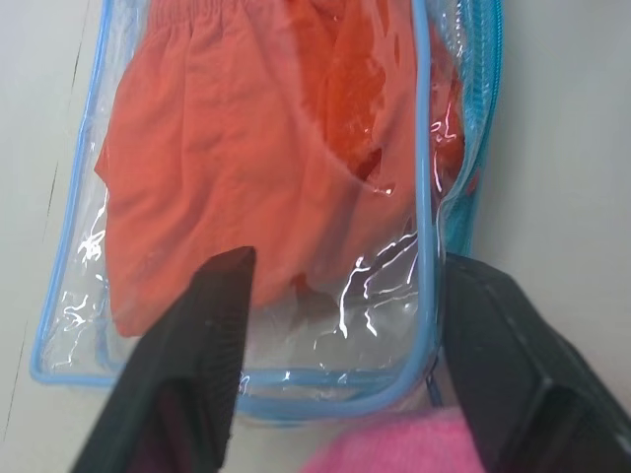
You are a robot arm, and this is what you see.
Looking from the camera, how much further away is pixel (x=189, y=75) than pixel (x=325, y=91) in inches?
1.1 inches
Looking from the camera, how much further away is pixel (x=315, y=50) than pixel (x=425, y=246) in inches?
1.4 inches
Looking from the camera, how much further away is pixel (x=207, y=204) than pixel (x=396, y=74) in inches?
1.1 inches
